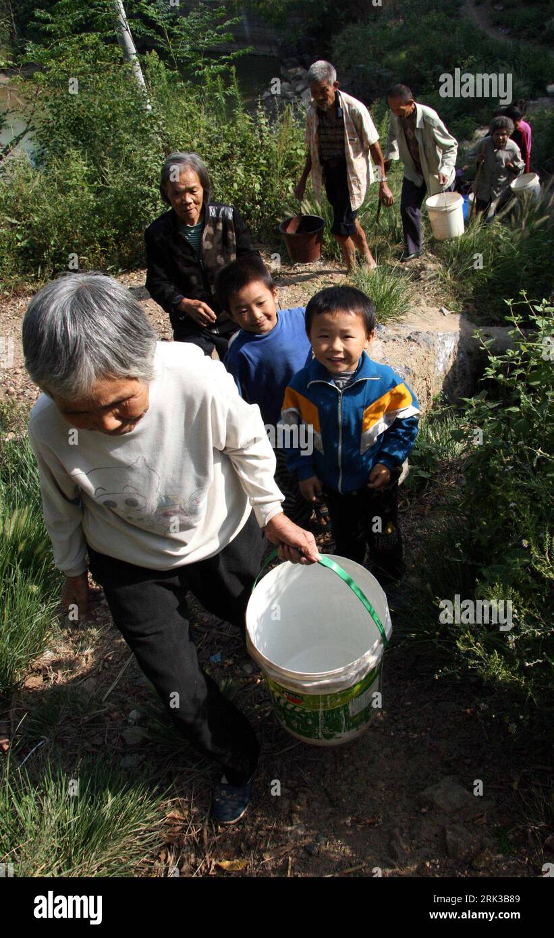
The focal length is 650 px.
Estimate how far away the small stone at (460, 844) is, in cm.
207.0
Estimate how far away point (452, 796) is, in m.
2.18
